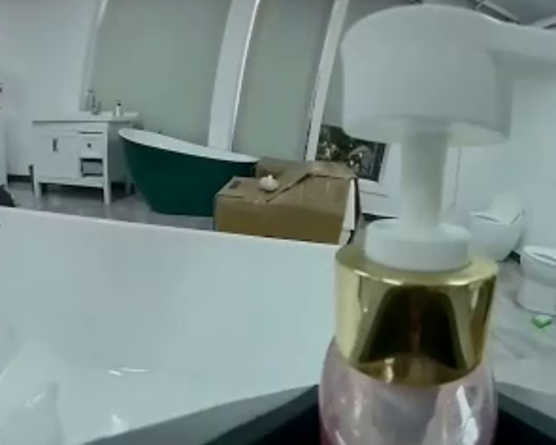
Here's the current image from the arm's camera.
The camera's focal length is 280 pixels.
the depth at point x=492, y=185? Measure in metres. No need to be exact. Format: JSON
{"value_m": 2.81}

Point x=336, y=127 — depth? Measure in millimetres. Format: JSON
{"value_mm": 3046}

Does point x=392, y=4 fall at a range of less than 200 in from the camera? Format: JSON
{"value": true}

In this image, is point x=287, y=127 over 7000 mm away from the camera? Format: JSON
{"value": false}

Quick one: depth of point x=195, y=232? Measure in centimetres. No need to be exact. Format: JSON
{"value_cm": 84}

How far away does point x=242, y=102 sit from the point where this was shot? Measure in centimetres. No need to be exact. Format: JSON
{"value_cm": 310}

